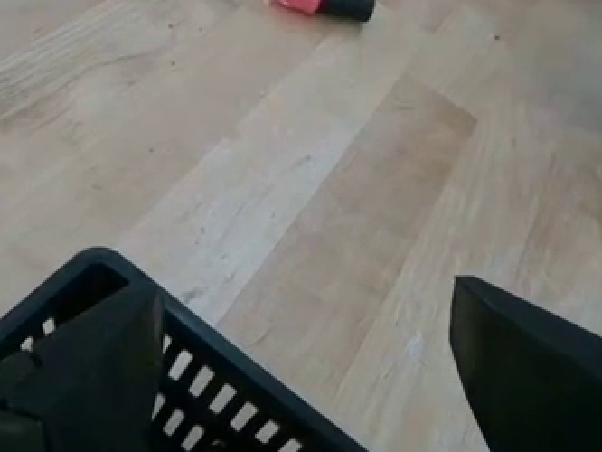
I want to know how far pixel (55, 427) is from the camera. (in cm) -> 6.0 centimeters.
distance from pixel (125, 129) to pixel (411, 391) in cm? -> 15.1 centimeters.
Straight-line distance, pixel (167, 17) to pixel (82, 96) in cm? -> 7.4 centimeters.
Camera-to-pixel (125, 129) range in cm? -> 23.7 centimeters.
